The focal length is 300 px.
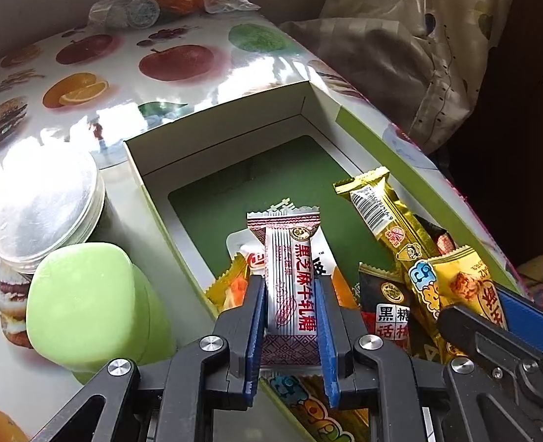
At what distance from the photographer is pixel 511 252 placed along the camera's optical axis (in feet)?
2.316

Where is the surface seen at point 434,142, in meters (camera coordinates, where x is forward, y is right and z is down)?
(0.502, 0.310, -0.148)

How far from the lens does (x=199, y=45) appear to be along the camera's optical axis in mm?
307

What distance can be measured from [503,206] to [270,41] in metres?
0.793

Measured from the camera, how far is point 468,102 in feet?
1.511

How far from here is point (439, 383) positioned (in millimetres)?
64

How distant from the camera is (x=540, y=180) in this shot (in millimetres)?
554

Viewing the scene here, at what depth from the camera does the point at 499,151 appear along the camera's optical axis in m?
0.643

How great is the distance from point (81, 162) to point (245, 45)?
0.265 meters

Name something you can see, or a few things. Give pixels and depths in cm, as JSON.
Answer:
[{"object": "green jar lid", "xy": [85, 296], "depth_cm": 8.9}, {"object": "green floor", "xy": [240, 193], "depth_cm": 19.5}, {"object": "white-and-red sesame nougat bar", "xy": [292, 277], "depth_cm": 11.7}, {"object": "box", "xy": [319, 102], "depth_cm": 22.0}, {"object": "counter", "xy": [191, 85], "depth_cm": 26.0}]

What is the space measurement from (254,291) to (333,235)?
9.1 cm

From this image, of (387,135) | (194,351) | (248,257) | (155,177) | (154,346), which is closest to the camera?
(194,351)

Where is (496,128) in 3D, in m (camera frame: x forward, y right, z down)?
(0.625, 0.607, -0.244)

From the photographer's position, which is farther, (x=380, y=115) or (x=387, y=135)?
(x=380, y=115)

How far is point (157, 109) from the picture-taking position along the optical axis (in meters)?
0.236

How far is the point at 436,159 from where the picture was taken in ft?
2.065

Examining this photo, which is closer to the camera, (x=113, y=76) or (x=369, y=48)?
(x=113, y=76)

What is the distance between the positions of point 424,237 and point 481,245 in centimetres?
4.8
